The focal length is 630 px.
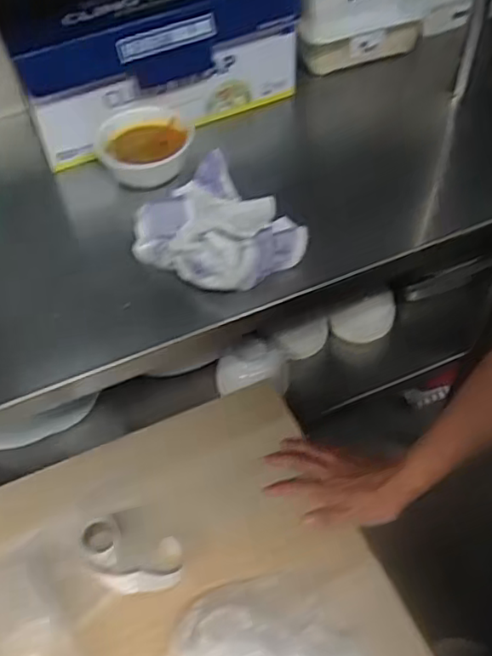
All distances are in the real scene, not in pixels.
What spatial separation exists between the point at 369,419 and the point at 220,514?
2.296 feet

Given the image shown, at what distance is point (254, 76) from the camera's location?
32.57 inches

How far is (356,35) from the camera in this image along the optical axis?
87.5 centimetres

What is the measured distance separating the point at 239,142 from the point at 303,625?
0.598 metres

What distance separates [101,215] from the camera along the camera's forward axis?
30.75 inches

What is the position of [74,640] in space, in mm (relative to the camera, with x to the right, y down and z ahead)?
(-173, 315, 618)

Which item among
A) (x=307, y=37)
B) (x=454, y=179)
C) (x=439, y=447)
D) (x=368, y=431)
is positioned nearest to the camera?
(x=439, y=447)

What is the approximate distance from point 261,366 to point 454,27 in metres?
0.575

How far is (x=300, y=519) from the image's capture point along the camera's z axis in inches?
26.55

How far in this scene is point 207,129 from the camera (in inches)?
33.29

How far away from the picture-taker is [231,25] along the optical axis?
2.490 ft

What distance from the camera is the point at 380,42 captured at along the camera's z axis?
2.957 ft

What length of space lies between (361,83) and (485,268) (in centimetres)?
37.4

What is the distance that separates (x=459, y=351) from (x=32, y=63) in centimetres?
74.8

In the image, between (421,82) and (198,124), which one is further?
(421,82)

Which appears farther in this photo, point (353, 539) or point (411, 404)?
point (411, 404)

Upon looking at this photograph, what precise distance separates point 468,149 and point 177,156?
0.451m

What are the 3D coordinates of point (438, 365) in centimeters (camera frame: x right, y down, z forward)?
(31.4, 6.2, 103.2)

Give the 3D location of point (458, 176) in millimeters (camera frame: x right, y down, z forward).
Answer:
(315, -225, 947)

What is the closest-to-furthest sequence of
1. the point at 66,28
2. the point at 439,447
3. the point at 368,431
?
the point at 439,447
the point at 66,28
the point at 368,431

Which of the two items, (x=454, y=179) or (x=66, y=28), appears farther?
(x=454, y=179)

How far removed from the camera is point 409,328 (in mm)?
1061

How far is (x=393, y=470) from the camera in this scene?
649 mm
